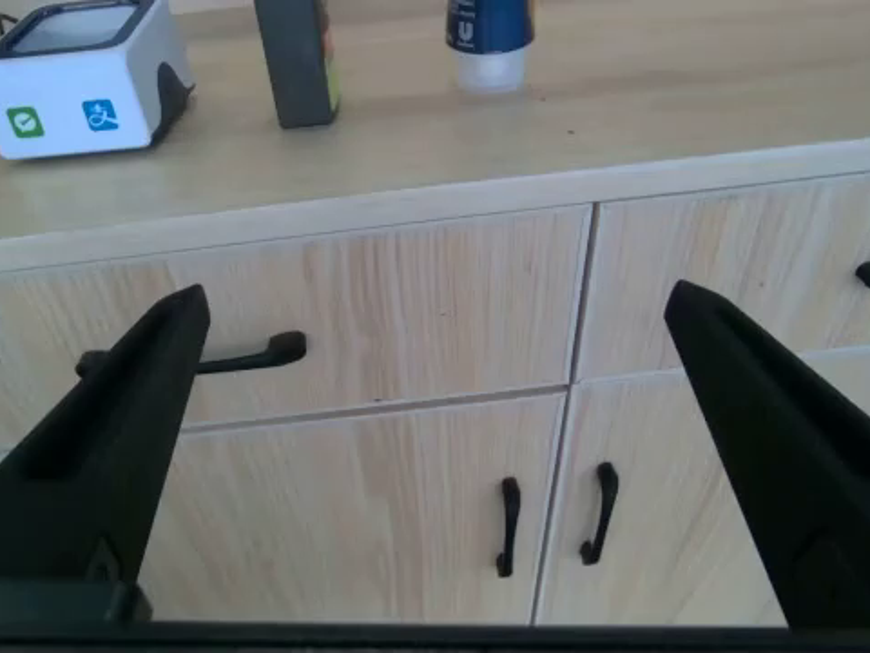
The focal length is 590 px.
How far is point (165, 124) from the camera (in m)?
0.386
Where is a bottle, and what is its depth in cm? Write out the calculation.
Location: (301, 29)
Edge pixels: (267, 66), (332, 55)
Apparent size = sqrt((332 - 267)**2 + (66 - 55)**2) = 66 px
True size ~ 3.9 cm
Distance = focal length * true size / apparent size = 590 * 3.9 / 66 = 34.9 cm
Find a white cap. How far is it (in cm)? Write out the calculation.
Location: (492, 73)
Edge pixels: (458, 73), (523, 69)
Apparent size = sqrt((523 - 458)**2 + (73 - 69)**2) = 65 px
True size ~ 4.3 cm
Distance = focal length * true size / apparent size = 590 * 4.3 / 65 = 39.0 cm
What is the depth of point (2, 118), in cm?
35.4
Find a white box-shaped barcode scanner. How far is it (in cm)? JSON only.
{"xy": [80, 80], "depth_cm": 33.9}
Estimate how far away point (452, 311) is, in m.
0.353
